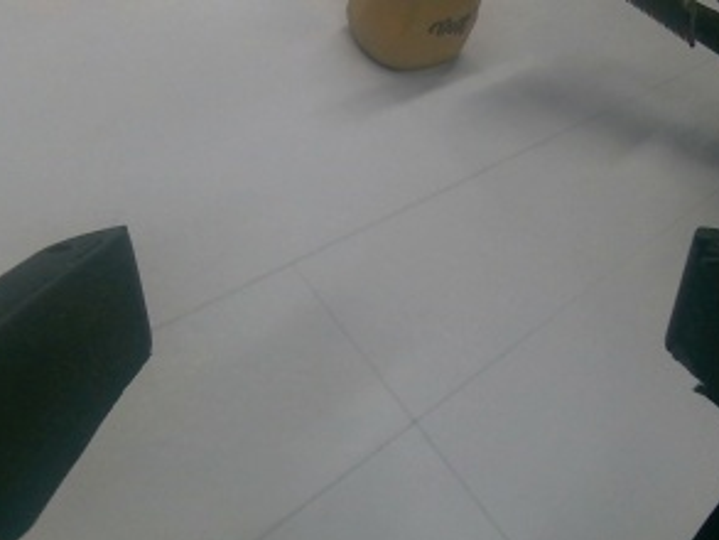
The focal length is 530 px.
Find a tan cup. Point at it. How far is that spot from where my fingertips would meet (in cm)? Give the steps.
Where the fingertips would meet: pixel (394, 271), depth ≈ 10.8 cm
Tan cup: pixel (408, 30), depth ≈ 32.4 cm
Ahead = object depth − fingertip depth = 32.4 − 10.8 = 21.6 cm
Right of the fingertips ≈ 1.8 cm
Down from the fingertips ≈ -15.7 cm
Straight-line distance = √(ahead² + right² + down²) = √(21.6² + 1.8² + (-15.7)²) = 26.8 cm
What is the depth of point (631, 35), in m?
0.453
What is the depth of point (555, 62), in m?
0.402
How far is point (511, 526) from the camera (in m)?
0.210
